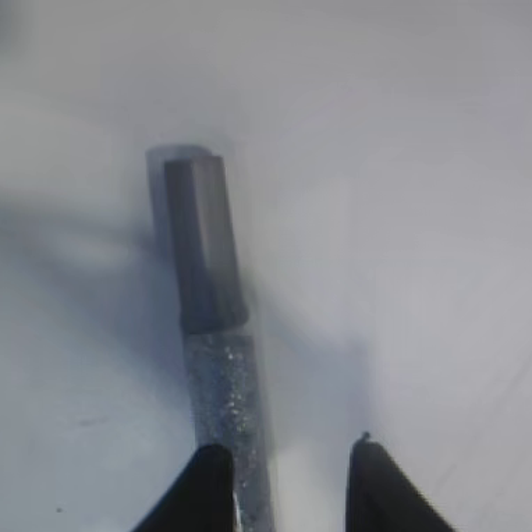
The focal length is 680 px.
Lining up the fingers on the pen near x=212, y=378 means moving them 0.016 metres to the left and 0.011 metres up.
The along-axis distance from the fingertips to the pen near x=212, y=378 works out to 0.022 metres.
